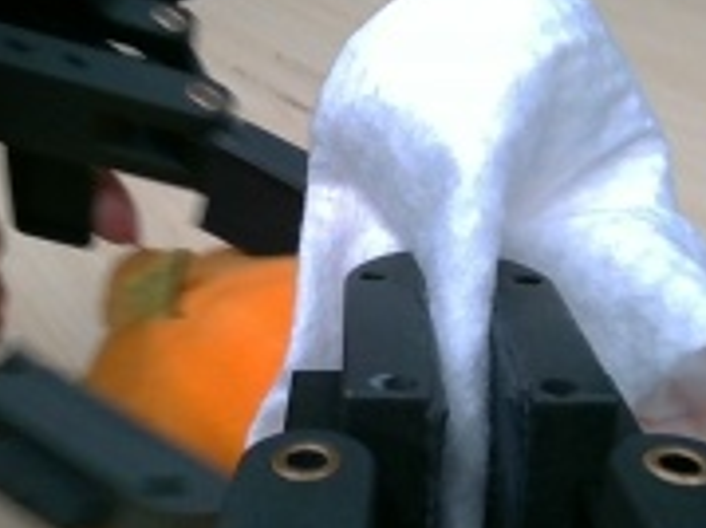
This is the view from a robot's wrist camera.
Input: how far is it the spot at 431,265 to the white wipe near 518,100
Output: 0.8 in.
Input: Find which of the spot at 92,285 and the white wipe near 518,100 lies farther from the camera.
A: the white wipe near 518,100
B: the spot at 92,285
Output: B
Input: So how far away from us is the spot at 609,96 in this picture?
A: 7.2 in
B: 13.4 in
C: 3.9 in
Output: C
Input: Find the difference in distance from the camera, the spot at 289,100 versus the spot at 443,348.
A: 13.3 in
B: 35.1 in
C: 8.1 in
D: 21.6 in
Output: A
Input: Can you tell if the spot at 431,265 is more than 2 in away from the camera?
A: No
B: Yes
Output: B
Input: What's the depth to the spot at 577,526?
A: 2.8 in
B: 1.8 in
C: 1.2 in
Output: A
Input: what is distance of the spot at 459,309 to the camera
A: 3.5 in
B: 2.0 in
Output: A
